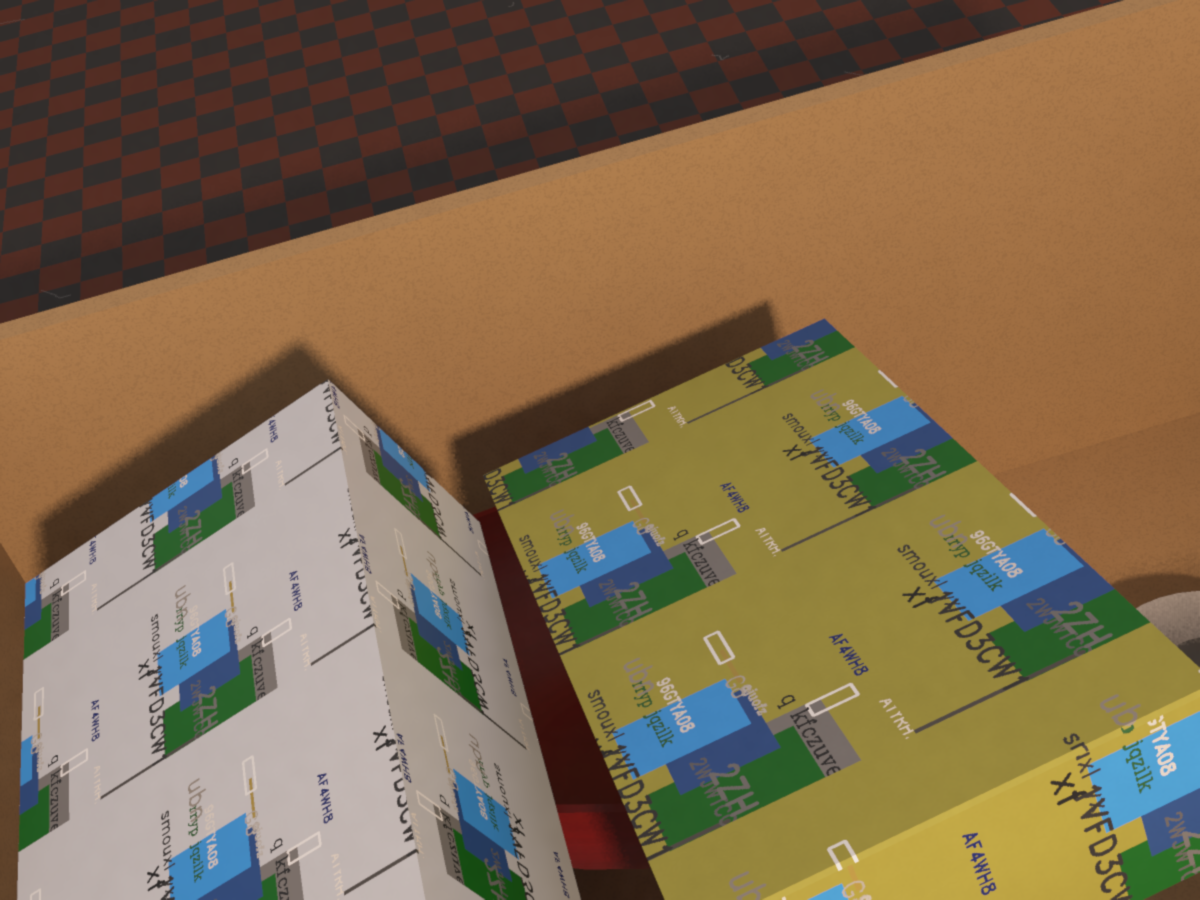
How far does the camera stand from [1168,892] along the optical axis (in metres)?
0.46

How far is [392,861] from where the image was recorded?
0.934 ft

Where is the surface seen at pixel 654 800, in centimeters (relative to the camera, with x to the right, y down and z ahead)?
(1.0, 6.4, 30.5)

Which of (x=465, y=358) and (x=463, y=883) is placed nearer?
(x=463, y=883)

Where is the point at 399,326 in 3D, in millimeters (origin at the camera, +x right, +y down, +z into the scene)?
(-57, -35, 474)

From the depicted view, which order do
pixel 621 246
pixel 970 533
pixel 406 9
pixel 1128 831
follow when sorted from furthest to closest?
pixel 406 9 → pixel 621 246 → pixel 970 533 → pixel 1128 831

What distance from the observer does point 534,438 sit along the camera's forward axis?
20.25 inches

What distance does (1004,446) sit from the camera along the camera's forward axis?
0.57 meters

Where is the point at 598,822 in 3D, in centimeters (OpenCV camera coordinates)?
(0.0, 8.1, 36.4)

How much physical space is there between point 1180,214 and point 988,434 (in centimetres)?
9.5

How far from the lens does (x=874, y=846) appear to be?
27.6cm

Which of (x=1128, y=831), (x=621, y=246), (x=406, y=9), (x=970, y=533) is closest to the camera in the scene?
(x=1128, y=831)

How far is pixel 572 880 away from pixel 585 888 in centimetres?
15.6

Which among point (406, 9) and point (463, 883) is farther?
point (406, 9)

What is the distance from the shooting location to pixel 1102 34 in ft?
1.53

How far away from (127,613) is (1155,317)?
34.5 cm

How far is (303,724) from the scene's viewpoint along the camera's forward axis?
0.32 metres

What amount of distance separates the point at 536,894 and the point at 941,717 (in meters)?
0.09

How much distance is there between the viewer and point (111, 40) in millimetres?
919

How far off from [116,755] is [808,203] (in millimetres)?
249

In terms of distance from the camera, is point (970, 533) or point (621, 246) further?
point (621, 246)

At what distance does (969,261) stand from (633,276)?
0.350 ft

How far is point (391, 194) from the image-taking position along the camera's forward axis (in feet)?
2.51
